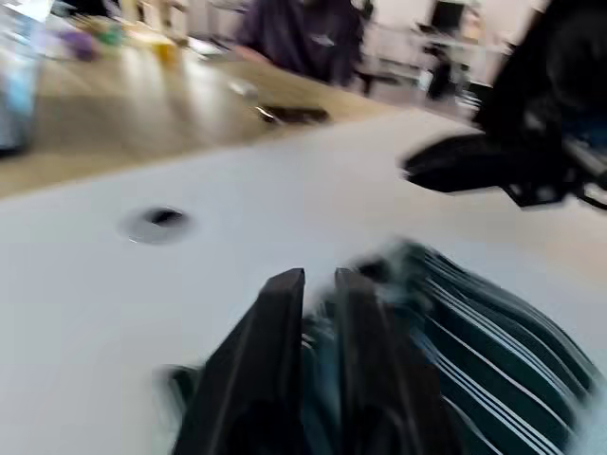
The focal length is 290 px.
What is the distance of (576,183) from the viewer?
6.80 inches

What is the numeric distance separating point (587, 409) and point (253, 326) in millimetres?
237

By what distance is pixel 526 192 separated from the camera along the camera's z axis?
7.17 inches

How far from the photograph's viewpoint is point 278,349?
0.061m

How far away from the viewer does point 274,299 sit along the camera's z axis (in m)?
0.074

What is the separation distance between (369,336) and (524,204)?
0.185 m

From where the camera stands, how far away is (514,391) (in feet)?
0.586

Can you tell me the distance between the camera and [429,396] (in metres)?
0.055

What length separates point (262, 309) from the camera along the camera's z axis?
71 millimetres

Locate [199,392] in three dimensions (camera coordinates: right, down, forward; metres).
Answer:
(-0.022, 0.030, 0.058)

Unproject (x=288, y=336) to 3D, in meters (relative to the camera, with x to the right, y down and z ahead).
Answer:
(-0.005, 0.021, 0.064)

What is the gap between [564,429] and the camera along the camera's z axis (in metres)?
0.166

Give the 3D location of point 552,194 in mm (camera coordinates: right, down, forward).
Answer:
(152, -31, 179)

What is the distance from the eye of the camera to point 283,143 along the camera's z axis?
45.8 cm
